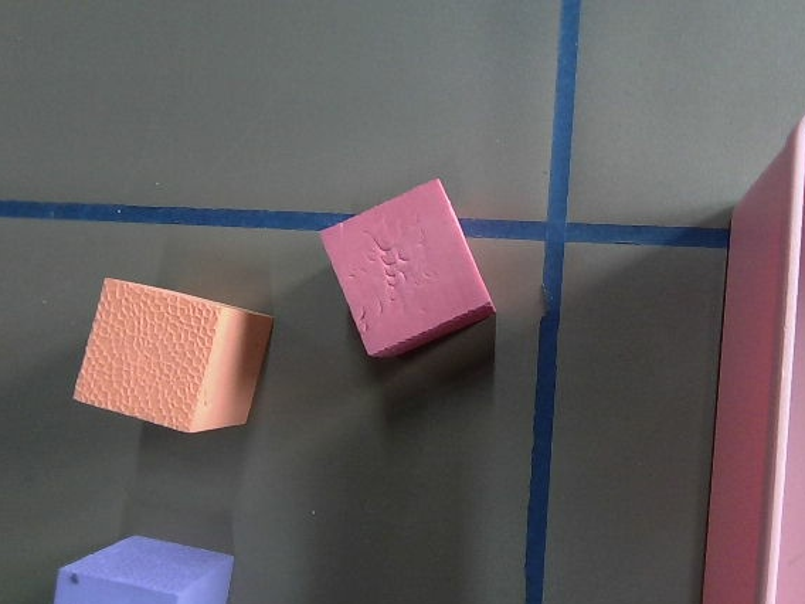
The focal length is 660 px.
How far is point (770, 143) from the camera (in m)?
0.334
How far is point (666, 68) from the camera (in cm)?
34.1
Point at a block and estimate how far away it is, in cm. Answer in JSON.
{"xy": [401, 258], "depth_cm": 29.4}
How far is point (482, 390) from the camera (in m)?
0.345
